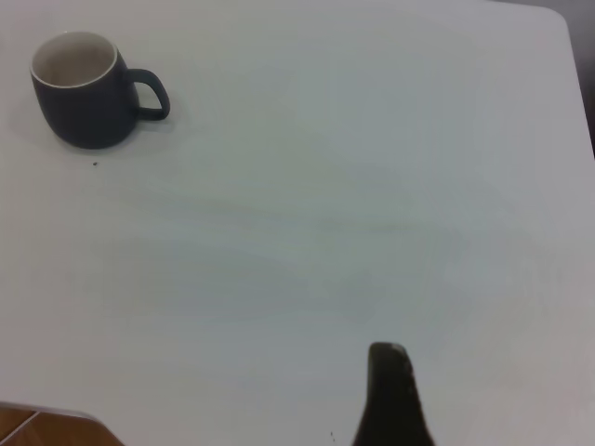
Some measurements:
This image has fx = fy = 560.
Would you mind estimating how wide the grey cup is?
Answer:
9.3 centimetres
